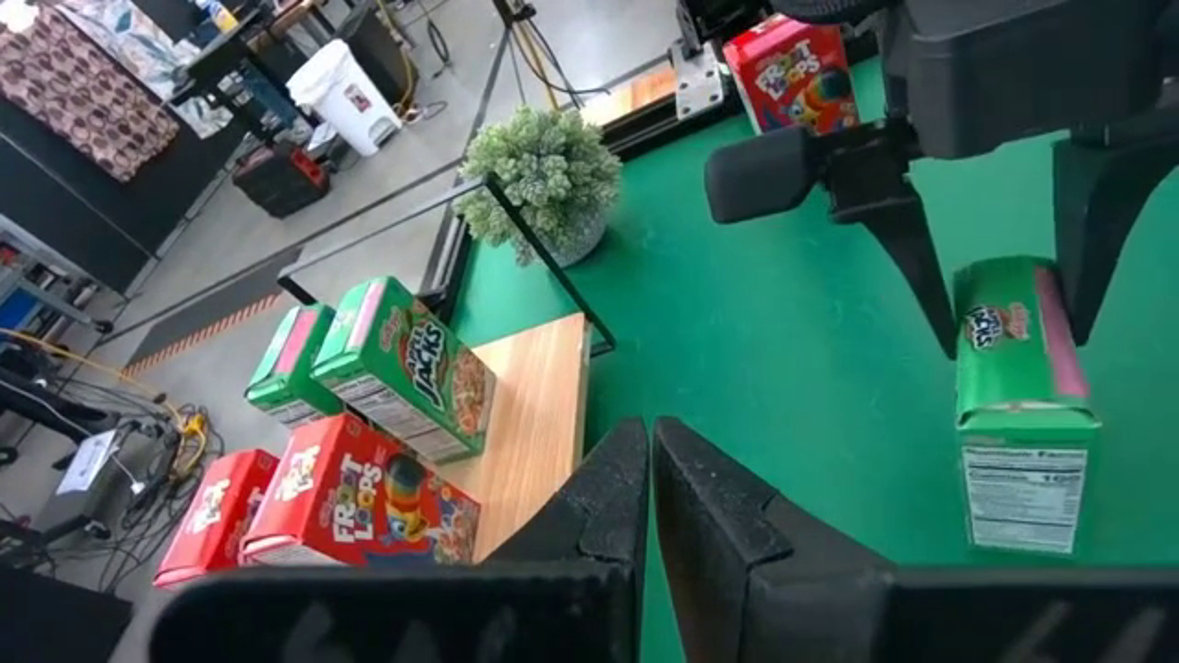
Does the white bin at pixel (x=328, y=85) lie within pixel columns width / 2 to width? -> no
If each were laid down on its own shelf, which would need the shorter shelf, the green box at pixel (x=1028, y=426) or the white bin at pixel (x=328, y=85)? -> the green box
